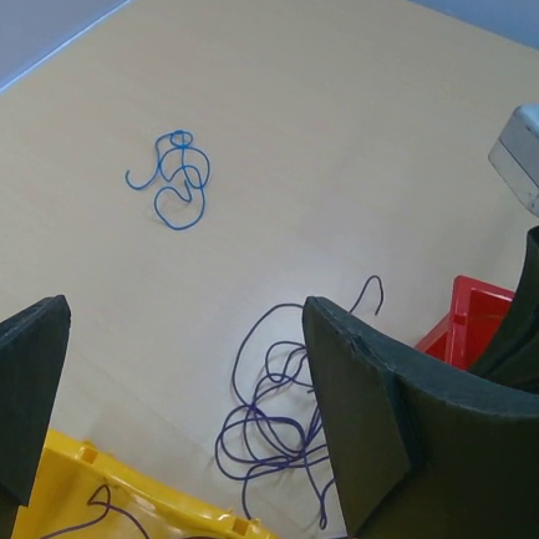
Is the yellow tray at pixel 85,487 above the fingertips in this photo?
no

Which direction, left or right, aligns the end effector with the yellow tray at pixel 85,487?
left

